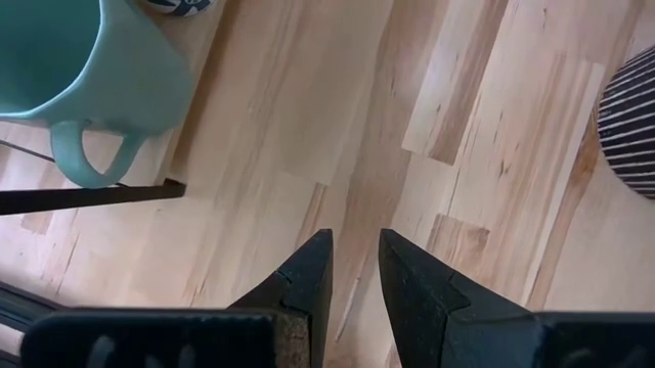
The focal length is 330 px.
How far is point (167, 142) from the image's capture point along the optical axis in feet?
0.78

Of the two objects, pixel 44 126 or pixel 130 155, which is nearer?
pixel 44 126

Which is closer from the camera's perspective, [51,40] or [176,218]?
[51,40]

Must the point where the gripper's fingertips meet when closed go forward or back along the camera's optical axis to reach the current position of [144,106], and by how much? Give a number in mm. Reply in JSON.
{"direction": "forward", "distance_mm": 81}

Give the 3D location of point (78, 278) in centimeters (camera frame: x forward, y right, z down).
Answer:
(28.5, -21.8, 7.9)

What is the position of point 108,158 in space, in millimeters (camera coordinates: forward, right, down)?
(249, -167, -21)

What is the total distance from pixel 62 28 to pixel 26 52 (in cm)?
2.5

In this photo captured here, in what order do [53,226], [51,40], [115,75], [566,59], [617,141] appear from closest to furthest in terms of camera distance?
[115,75] → [51,40] → [617,141] → [566,59] → [53,226]

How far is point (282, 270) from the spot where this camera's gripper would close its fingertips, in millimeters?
40

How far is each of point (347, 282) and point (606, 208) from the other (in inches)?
8.30

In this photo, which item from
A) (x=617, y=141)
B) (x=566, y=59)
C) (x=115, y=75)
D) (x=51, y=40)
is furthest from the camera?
(x=566, y=59)

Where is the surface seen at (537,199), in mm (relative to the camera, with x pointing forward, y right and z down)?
(260, 164, 10)

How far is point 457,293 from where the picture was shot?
0.07 meters

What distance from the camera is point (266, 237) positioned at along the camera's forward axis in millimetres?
274

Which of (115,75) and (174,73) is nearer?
(115,75)

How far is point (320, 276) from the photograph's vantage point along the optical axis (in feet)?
0.23

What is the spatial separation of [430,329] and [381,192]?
8.04 inches

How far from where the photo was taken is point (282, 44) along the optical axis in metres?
0.28

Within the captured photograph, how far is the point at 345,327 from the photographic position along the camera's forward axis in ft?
0.88

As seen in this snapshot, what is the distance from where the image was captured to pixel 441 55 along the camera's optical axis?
26.8cm

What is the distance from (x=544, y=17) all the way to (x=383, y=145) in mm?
165

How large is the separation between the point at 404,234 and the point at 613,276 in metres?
0.16

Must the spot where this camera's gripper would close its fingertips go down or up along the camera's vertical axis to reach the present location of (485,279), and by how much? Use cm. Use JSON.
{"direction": "down", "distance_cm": 5.4}

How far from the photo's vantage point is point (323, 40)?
0.28m

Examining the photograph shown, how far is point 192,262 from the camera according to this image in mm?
278

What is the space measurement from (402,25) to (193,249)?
10.05 inches

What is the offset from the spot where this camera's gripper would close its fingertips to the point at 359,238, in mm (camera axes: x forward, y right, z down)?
(159, 14, 23)
